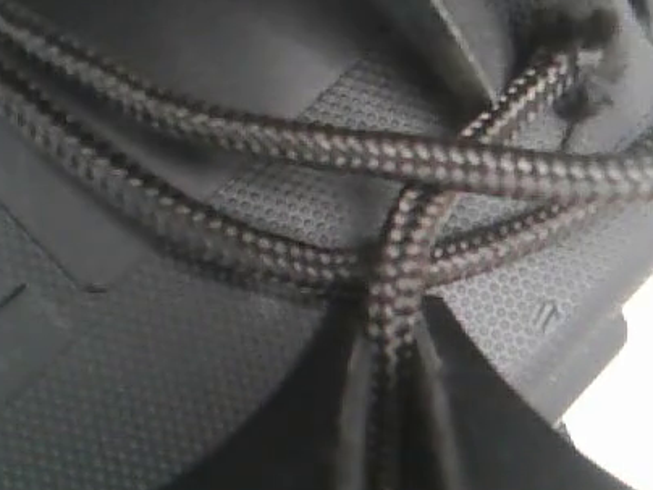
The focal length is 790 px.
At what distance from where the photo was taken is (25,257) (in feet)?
0.423

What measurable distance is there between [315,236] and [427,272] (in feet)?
0.064

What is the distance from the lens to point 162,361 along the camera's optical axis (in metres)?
0.130

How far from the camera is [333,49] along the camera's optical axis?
13.7cm

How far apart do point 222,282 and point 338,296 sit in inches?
0.76

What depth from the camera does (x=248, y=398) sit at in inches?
5.15

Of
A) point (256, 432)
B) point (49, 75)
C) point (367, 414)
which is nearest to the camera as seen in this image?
point (256, 432)

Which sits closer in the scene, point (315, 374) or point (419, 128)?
point (315, 374)

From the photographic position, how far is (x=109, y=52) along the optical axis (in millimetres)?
133

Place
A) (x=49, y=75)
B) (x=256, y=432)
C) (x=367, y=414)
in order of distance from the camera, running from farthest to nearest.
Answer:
(x=49, y=75) → (x=367, y=414) → (x=256, y=432)

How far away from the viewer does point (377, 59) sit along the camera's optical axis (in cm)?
13.7

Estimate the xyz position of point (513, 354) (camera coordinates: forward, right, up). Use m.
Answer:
(0.136, 0.032, -0.018)

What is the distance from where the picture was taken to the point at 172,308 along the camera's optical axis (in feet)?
0.428

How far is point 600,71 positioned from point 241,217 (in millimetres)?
68

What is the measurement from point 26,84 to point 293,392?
0.069 metres

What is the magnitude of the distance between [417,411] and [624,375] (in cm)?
11.9

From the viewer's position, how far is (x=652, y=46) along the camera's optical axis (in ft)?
0.466

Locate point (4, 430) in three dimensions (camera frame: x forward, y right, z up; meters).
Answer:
(0.127, -0.049, -0.028)

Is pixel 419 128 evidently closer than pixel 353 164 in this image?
No

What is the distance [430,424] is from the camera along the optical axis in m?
0.086

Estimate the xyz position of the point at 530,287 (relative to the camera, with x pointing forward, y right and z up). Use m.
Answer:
(0.137, 0.035, -0.007)

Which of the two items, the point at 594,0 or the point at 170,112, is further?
the point at 594,0
